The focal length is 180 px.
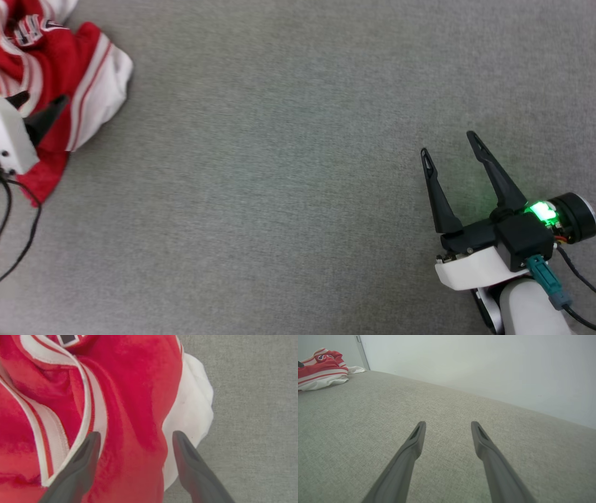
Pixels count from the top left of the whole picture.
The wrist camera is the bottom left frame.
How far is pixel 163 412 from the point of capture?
118 millimetres

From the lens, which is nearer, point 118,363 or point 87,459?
point 87,459

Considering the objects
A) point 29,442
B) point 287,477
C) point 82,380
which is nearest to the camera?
point 82,380

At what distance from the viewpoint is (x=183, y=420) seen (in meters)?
0.145

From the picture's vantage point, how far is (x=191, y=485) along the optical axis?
0.077 metres

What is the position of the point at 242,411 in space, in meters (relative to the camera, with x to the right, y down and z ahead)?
(0.085, -0.007, 0.165)

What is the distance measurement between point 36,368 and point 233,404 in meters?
0.161

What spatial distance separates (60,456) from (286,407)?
0.191 meters

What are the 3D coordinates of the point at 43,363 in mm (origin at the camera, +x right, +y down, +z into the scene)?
(-68, -36, 115)

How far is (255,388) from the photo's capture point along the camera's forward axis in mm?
168

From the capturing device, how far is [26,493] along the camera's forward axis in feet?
0.426

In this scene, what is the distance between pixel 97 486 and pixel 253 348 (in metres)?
0.184

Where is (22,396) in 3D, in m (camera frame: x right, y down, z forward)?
(-0.092, -0.017, 0.128)

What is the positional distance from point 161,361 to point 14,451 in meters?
0.124

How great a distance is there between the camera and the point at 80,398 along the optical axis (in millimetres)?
112

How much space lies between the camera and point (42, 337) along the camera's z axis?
106 millimetres

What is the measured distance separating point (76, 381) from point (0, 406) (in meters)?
0.075

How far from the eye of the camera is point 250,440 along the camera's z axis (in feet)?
0.526

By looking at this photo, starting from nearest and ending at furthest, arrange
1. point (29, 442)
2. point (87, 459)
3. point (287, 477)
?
point (87, 459)
point (29, 442)
point (287, 477)

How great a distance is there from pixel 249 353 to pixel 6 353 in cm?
20.2

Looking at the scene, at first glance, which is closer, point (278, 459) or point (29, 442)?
point (29, 442)

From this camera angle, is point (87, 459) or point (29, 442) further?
point (29, 442)

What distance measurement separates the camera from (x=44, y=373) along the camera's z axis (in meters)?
0.123
